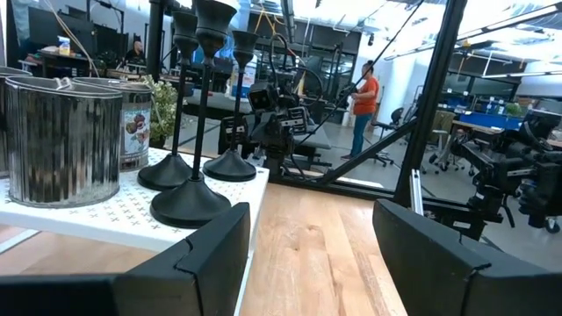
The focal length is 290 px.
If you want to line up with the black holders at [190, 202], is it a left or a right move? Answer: Left
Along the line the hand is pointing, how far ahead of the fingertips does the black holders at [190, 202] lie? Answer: About 11.2 cm
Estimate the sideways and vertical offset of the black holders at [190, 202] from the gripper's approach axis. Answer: Left by 8.8 cm; down by 5.7 cm
